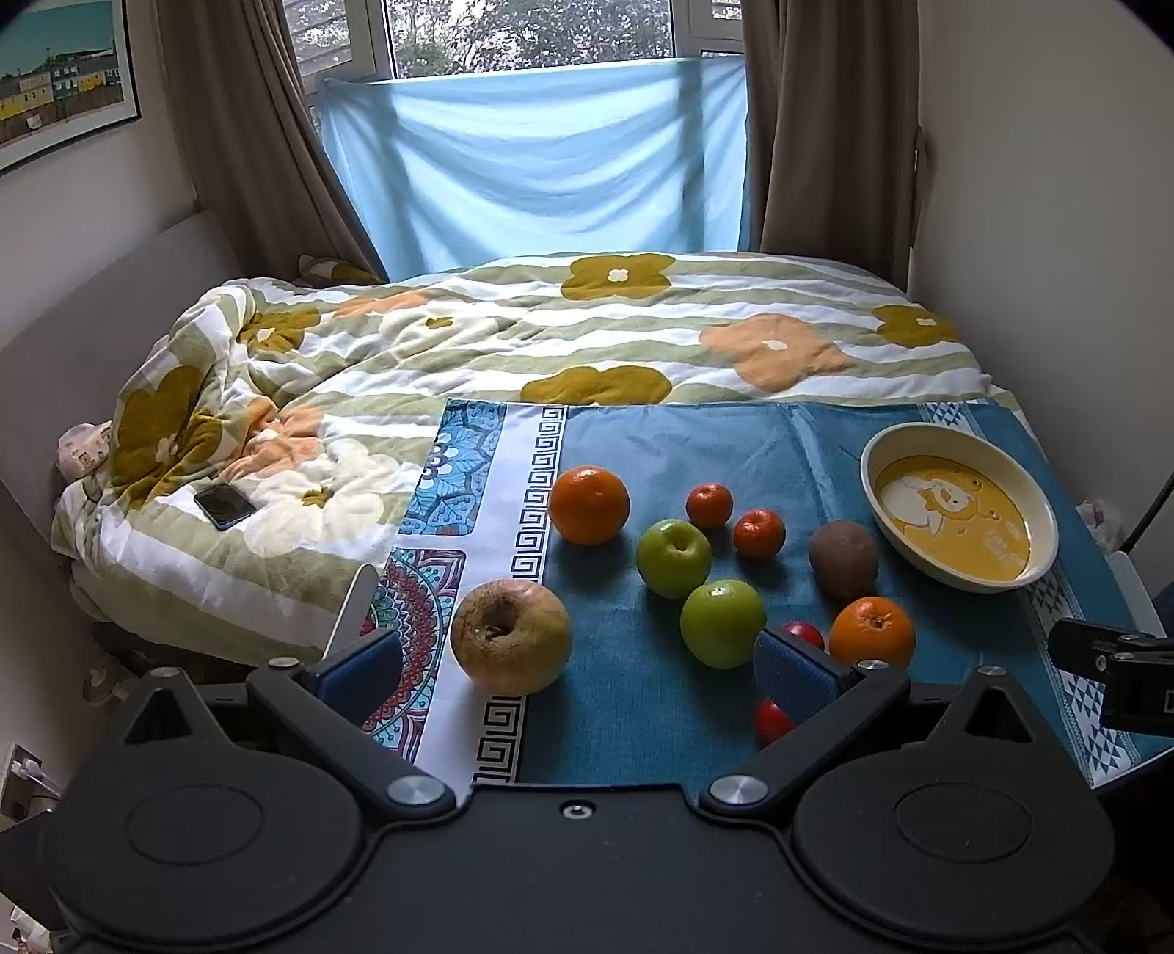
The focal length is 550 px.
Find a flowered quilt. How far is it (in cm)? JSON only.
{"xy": [588, 331], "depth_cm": 109.0}
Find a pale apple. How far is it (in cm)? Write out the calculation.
Pixel: (511, 635)
Edges: (450, 628), (571, 646)
Size in pixels = sqrt((571 - 450)**2 + (646 - 628)**2) = 122 px
True size ~ 7.2 cm
Distance from the camera = focal length * true size / size in pixels = 550 * 7.2 / 122 = 32.5 cm
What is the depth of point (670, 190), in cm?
149.9
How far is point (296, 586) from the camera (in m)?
0.676
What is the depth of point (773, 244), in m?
1.456
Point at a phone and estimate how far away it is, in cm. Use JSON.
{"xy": [224, 505], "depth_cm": 80.1}
